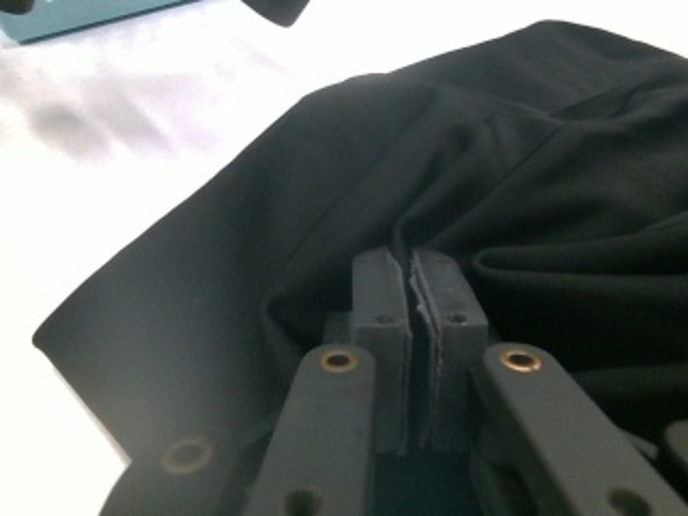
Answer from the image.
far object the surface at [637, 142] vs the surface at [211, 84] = the surface at [211, 84]
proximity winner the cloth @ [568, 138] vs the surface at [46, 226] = the cloth @ [568, 138]
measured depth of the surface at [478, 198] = 15 centimeters
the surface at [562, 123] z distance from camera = 16 centimeters
